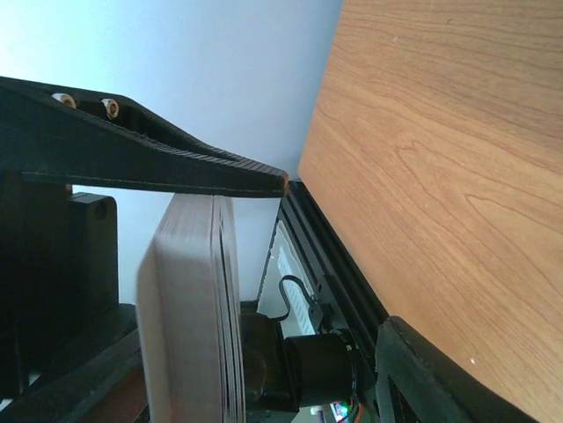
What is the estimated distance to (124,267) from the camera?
0.561 metres

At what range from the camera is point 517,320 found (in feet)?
0.605

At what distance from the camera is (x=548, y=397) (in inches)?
6.65

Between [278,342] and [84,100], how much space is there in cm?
27.5

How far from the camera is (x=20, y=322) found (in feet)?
0.340

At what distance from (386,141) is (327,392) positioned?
9.11 inches

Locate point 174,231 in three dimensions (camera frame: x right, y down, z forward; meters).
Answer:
(-0.019, 0.004, 0.061)

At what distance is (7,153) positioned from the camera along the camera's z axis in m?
0.078

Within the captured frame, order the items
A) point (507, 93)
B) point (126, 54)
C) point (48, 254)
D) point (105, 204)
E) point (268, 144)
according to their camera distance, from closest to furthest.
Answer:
point (48, 254) < point (105, 204) < point (507, 93) < point (126, 54) < point (268, 144)

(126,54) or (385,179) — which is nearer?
(385,179)

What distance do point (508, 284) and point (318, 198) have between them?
262mm

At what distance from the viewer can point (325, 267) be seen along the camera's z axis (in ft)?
1.356

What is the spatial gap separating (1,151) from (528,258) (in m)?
0.224

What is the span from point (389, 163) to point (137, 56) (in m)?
0.326

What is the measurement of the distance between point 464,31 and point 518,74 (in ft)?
0.192

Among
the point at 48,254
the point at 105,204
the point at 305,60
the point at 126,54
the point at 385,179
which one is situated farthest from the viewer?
the point at 305,60

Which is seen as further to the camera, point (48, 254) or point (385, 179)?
point (385, 179)

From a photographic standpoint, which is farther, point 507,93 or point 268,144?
point 268,144

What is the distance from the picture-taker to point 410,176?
0.273 meters

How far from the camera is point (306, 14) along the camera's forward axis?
0.435 metres

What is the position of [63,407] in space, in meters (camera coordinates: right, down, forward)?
(-0.032, 0.029, 0.050)

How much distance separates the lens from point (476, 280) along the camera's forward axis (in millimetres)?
211

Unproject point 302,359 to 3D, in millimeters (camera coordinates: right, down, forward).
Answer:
(18, 133, 307)
